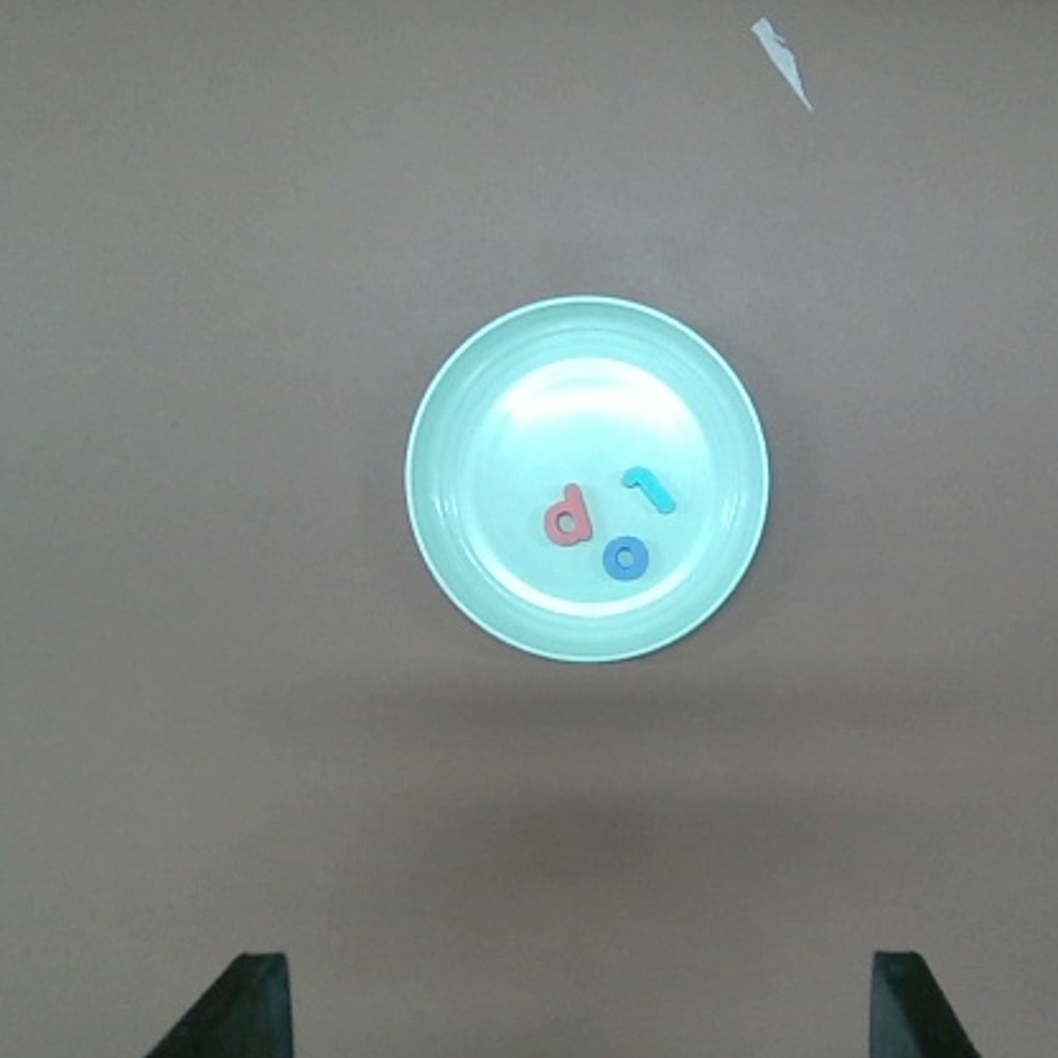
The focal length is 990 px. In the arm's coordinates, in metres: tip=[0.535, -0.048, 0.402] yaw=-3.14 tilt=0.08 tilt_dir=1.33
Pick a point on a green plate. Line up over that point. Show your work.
Green plate: at (583, 451)
Spot straight below the gripper: (641, 596)
Offset right in the picture ~ -0.031 m
Offset up in the picture ~ 0.082 m
Picture right, in the arm's axes = (cos(yaw), sin(yaw)) = (cos(-3.14), sin(-3.14)) = (-1.000, -0.002)
Picture up, in the arm's axes = (-sin(yaw), cos(yaw)) = (0.002, -1.000)
Move = offset right * picture right + offset up * picture up = -0.031 * (-1.000, -0.002) + 0.082 * (0.002, -1.000) = (0.031, -0.082) m
Target = tip + move = (0.535, -0.048) + (0.031, -0.082) = (0.566, -0.130) m
Distance to move = sqrt(0.031**2 + (-0.082)**2) = 0.088 m
Lined up to begin with (within 0.02 m)? 0.088 >= 0.02, so no
